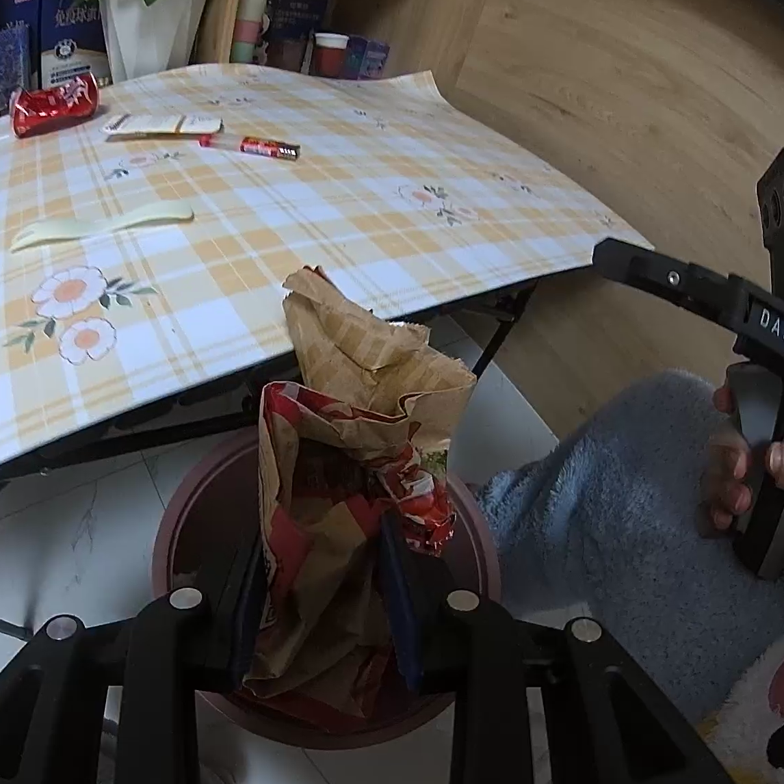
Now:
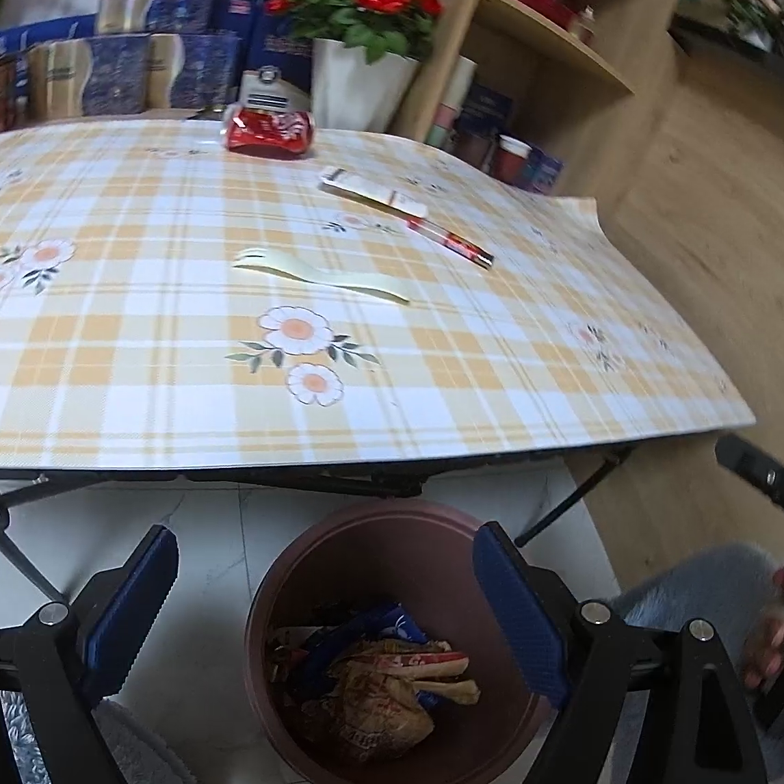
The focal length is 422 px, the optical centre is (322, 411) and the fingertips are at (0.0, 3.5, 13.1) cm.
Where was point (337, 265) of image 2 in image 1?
[116, 209]
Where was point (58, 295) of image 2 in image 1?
out of view
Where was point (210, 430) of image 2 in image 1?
out of view
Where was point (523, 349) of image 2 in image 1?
[337, 227]
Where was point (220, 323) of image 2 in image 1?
out of view
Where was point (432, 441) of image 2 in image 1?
[219, 357]
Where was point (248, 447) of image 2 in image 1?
[26, 430]
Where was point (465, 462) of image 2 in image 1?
[269, 368]
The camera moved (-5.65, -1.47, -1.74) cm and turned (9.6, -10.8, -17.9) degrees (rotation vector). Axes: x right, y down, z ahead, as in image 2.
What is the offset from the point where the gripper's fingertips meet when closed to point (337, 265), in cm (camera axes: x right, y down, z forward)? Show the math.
Same point in image 1: (116, 209)
Lens distortion: too large to triangulate
Depth by eye ~ 27.5 cm
Right of the camera ~ 1.1 cm
Down from the camera ~ -10.0 cm
From the fingertips = (right, down, depth) - fingertips = (1.1, -10.0, 27.5) - (0.0, 3.5, 13.1) = (1.1, -13.5, 14.4) cm
Between the fingers? no
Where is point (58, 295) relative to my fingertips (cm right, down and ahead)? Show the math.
Same point in image 1: out of view, so can't triangulate
Depth by eye ~ 19.4 cm
Right of the camera ~ -14.6 cm
Down from the camera ~ -6.4 cm
From the fingertips = (right, down, depth) - fingertips = (-14.6, -6.4, 19.4) - (0.0, 3.5, 13.1) = (-14.6, -9.9, 6.3) cm
Between the fingers? no
